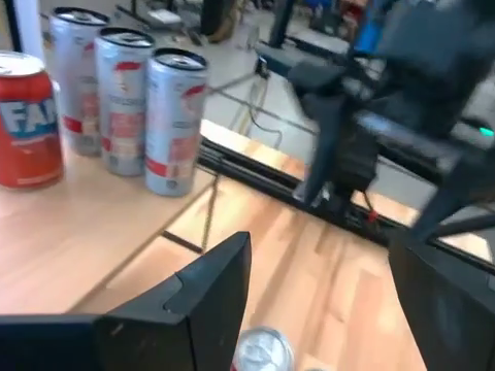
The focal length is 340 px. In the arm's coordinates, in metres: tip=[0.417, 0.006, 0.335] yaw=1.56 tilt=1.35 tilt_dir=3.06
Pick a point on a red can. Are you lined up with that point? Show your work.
Red can: at (4, 77)
Going straight down, the gripper lands: below the image
Gap right in the image: about -0.239 m
Gap up in the image: about 0.198 m
Image right, in the arm's axes = (cos(yaw), sin(yaw)) = (cos(1.56), sin(1.56)) = (0.011, 1.000)
Image up, in the arm's axes = (-sin(yaw), cos(yaw)) = (-1.000, 0.011)
Move = gap right * image right + gap up * image up = -0.239 * (0.011, 1.000) + 0.198 * (-1.000, 0.011) = (-0.201, -0.237) m
Goal = tip + move = (0.417, 0.006) + (-0.201, -0.237) = (0.216, -0.231) m
Distance to move = sqrt((-0.201)^2 + (-0.237)^2) = 0.311 m
Lined up (within 0.02 m)? 0.311 >= 0.02, so no
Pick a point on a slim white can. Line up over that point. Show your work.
Slim white can: at (178, 67)
Going straight down, the gripper lands: below the image
Gap right in the image: about -0.111 m
Gap up in the image: about 0.238 m
Image right, in the arm's axes = (cos(yaw), sin(yaw)) = (cos(1.56), sin(1.56)) = (0.011, 1.000)
Image up, in the arm's axes = (-sin(yaw), cos(yaw)) = (-1.000, 0.011)
Move = gap right * image right + gap up * image up = -0.111 * (0.011, 1.000) + 0.238 * (-1.000, 0.011) = (-0.239, -0.108) m
Goal = tip + move = (0.417, 0.006) + (-0.239, -0.108) = (0.178, -0.102) m
Distance to move = sqrt((-0.239)^2 + (-0.108)^2) = 0.262 m
Already lined up (within 0.02 m)? 0.262 >= 0.02, so no
